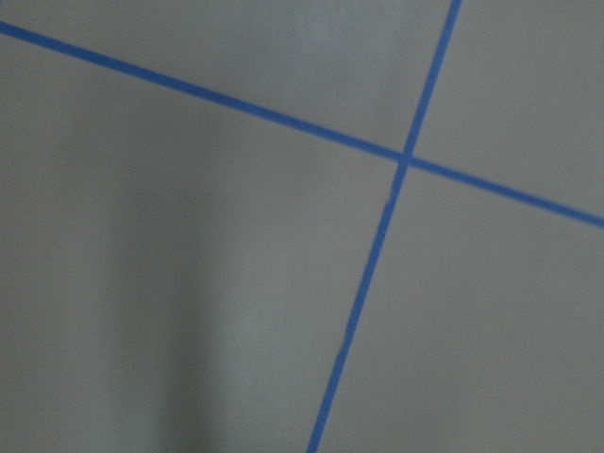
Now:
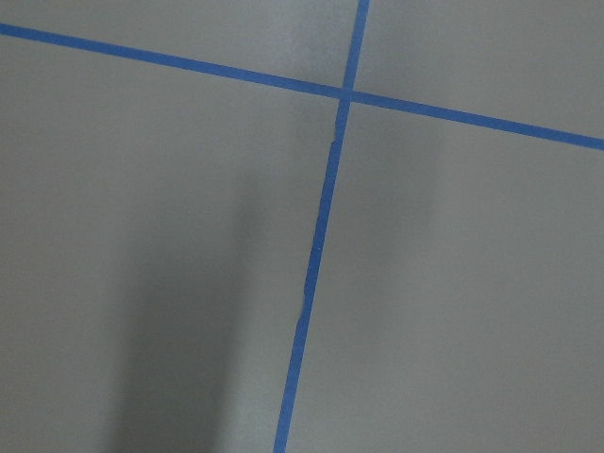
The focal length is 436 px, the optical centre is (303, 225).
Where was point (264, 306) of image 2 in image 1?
[311, 339]
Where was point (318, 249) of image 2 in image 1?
[363, 294]
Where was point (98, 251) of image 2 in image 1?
[168, 279]
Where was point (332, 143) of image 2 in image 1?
[387, 201]
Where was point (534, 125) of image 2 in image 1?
[562, 203]
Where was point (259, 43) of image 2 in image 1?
[331, 98]
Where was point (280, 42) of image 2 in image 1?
[351, 100]
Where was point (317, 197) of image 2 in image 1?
[367, 249]
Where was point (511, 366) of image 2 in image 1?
[506, 403]
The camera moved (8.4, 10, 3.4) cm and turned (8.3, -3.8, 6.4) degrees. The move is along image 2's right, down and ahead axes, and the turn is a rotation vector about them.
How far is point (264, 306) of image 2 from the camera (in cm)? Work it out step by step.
Same point in image 1: (311, 339)
Lens distortion: small
Without the rotation = (311, 339) rotated by (-8.3, 3.8, -6.4) degrees = (358, 407)
Disparity in y = 407 - 306 = 101 px
Pixels from centre = 407 - 225 = 182 px
Depth = (focal length × move down - pixels from centre × move ahead) / disparity = (436 × 10 - 182 × 3.4) / 101 = (4360 - 618.8) / 101 = 3741.2 / 101 = 37.0 cm
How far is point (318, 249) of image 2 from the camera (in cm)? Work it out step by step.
Same point in image 1: (363, 294)
Lens distortion: small
Without the rotation = (363, 294) rotated by (-8.3, 3.8, -6.4) degrees = (407, 353)
Disparity in y = 353 - 249 = 104 px
Pixels from centre = 353 - 225 = 128 px
Depth = (focal length × move down - pixels from centre × move ahead) / disparity = (436 × 10 - 128 × 3.4) / 104 = (4360 - 435.2) / 104 = 3924.8 / 104 = 37.7 cm
